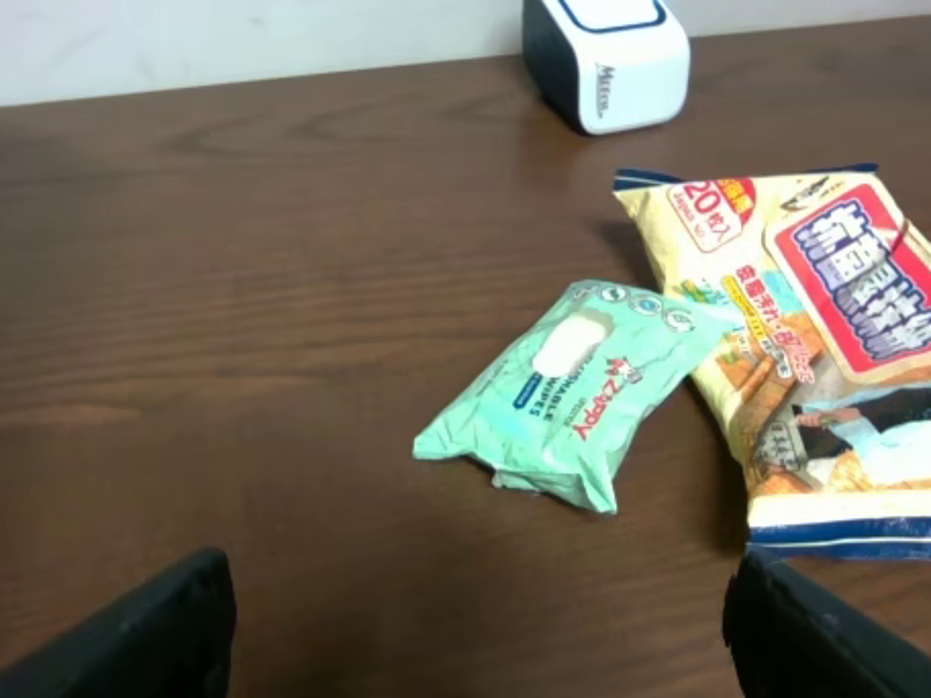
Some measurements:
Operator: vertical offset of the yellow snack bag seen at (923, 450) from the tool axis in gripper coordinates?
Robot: 4.7cm down
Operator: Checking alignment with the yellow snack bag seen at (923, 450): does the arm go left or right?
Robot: Right
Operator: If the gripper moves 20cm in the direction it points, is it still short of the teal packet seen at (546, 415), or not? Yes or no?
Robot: No
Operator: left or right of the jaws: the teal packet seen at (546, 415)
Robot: Right
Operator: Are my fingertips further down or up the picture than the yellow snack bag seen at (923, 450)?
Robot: Down
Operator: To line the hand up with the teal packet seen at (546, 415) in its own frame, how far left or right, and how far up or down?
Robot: 2.6cm right, then 5.7cm down
